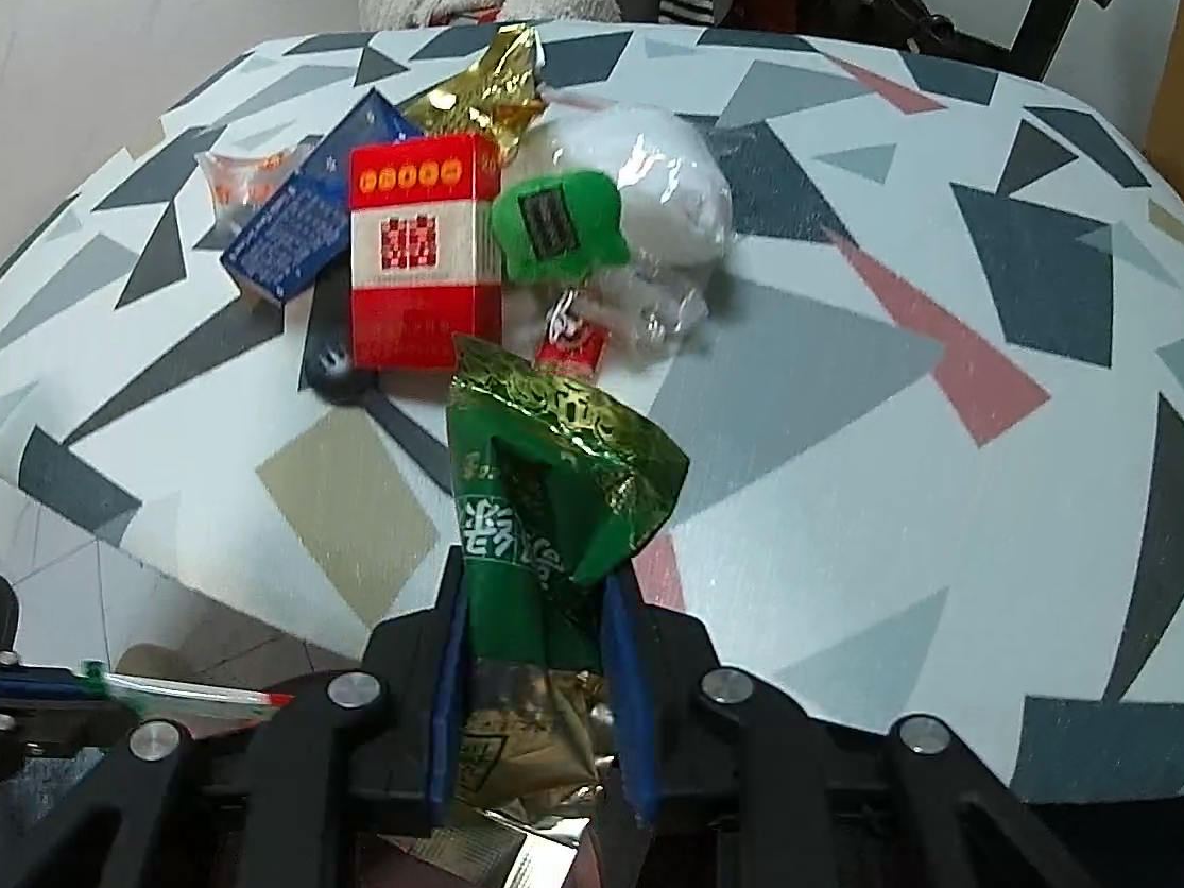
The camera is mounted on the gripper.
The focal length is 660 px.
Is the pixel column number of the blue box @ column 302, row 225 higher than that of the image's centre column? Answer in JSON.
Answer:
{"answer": "no"}
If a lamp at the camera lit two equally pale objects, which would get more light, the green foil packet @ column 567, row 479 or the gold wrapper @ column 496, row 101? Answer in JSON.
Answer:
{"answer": "the green foil packet"}
